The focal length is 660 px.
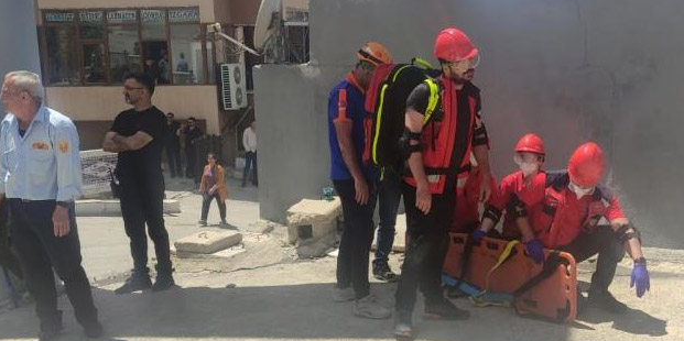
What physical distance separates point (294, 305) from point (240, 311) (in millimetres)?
352

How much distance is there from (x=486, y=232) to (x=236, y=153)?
15033mm

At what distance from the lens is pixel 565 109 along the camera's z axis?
206 inches

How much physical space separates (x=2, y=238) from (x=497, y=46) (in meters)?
3.98

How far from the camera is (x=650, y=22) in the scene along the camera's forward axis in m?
4.87

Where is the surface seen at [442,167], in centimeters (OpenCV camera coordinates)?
(56, -2, 365)

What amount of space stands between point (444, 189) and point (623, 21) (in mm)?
2404

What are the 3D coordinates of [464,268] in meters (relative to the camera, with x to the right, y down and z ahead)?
(0.81, 0.66, 4.39)

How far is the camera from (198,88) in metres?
18.3

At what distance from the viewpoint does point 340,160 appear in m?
4.29

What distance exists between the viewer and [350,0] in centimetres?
615

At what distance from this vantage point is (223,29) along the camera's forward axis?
1875 cm

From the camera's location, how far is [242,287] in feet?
16.5

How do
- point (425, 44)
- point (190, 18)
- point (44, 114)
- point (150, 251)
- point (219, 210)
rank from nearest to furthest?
point (44, 114), point (425, 44), point (150, 251), point (219, 210), point (190, 18)

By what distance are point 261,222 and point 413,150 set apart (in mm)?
4127

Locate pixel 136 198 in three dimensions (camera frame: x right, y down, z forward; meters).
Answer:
(-1.47, 0.20, 4.92)

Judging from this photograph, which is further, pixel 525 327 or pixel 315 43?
pixel 315 43

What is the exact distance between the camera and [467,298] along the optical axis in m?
4.40

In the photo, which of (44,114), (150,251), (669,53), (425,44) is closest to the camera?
(44,114)

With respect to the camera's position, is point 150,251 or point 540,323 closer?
point 540,323

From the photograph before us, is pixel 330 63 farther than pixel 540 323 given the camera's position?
Yes

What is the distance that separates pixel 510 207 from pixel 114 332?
2535mm

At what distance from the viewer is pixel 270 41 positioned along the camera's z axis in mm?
7921
